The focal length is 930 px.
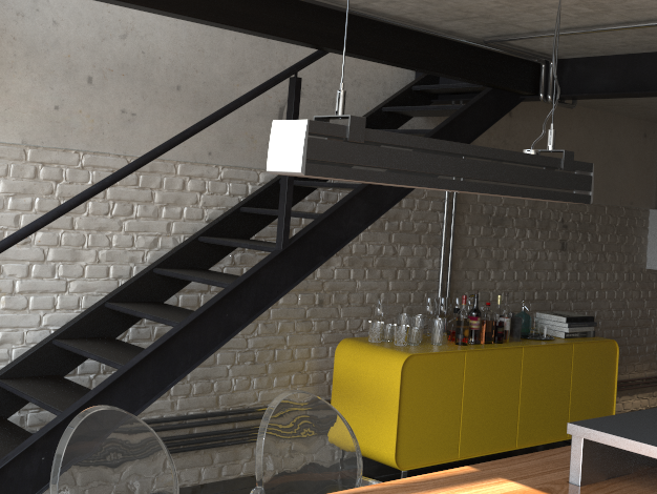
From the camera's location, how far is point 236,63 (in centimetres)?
506

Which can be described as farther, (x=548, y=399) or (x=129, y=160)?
(x=548, y=399)

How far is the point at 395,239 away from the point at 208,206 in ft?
4.76

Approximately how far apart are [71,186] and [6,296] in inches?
23.4

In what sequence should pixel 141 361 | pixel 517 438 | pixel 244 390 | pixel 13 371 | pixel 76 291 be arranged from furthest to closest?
pixel 517 438, pixel 244 390, pixel 76 291, pixel 13 371, pixel 141 361

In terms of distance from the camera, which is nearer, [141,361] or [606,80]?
[141,361]

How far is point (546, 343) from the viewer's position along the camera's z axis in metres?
6.10

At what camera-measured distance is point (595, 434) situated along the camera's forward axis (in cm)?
298

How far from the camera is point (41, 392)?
12.9 feet

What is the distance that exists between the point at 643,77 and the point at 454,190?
292 centimetres

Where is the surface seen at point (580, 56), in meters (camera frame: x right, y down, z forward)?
(1.39, -1.04, 5.01)

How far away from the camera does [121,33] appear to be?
4.59 meters

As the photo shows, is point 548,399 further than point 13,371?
Yes

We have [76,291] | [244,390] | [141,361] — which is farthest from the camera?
[244,390]

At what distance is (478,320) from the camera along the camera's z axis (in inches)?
227

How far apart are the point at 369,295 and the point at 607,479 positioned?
9.37ft

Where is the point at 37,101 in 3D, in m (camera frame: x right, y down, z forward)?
(-1.37, -0.68, 4.35)

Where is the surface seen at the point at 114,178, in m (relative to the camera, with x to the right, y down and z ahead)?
(-0.83, -0.27, 3.63)

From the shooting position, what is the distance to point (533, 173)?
247 centimetres

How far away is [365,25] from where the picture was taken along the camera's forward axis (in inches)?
169

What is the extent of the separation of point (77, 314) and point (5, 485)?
123 centimetres

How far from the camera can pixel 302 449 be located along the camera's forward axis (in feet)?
10.00

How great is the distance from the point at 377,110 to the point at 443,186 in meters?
3.33
